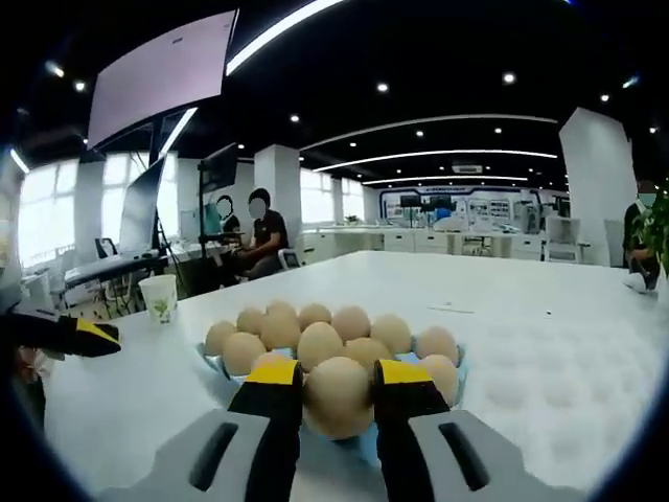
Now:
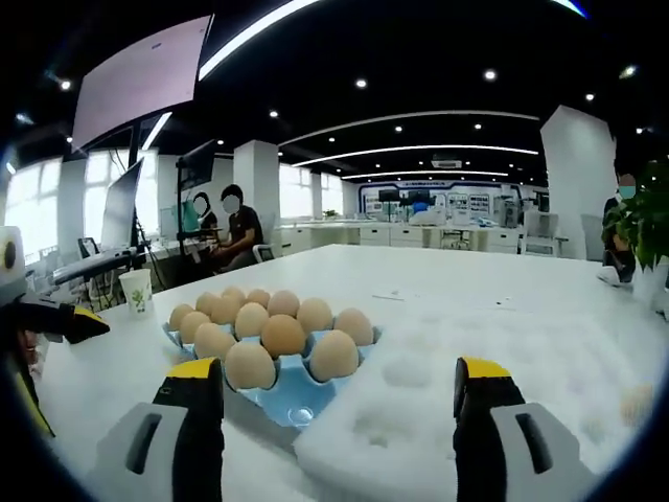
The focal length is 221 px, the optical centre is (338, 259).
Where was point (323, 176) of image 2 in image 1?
[344, 181]
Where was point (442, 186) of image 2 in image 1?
[463, 192]
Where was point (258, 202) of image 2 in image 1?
[280, 206]
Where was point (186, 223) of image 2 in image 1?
[208, 226]
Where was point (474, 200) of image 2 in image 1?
[494, 205]
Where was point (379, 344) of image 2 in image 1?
[467, 362]
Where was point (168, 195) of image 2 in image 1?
[189, 197]
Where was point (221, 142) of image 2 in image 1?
[241, 146]
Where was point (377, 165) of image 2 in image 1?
[398, 171]
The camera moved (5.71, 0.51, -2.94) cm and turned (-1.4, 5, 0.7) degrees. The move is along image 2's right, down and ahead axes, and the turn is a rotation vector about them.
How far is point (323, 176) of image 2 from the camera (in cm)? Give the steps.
Same point in image 1: (344, 181)
Lens distortion: small
With the camera's turn undone = (344, 181) rotated by (1.4, -5, -0.7) degrees = (324, 175)
Parallax in x = 324 - 323 = 1 px, too small to triangulate
Depth by eye ~ 583.8 cm
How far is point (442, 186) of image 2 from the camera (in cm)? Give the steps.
Same point in image 1: (463, 192)
Lens distortion: too large to triangulate
Depth by eye ~ 584.8 cm
